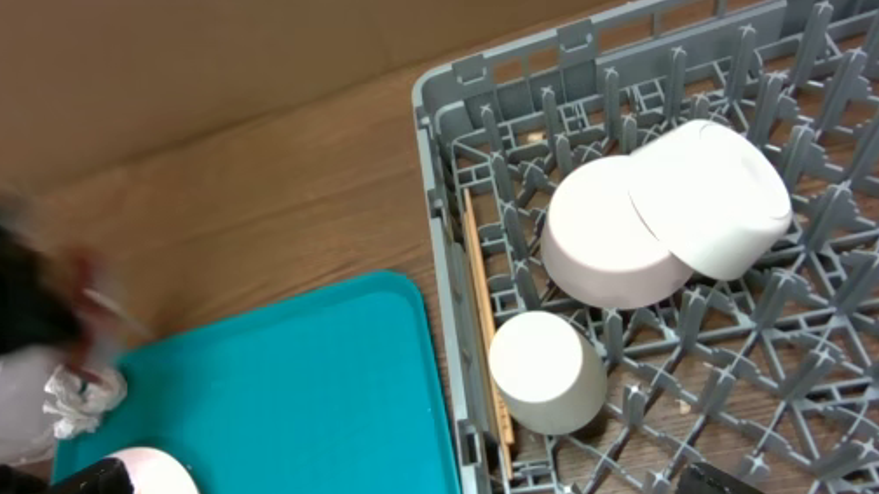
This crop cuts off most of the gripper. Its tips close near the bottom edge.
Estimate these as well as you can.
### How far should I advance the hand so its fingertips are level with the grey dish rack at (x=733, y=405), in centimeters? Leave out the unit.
26.2

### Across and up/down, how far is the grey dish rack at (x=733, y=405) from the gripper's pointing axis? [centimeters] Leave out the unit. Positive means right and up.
(+23.7, -17.7)

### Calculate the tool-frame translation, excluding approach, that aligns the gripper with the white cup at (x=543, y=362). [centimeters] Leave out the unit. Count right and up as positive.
(+8.3, -11.2)

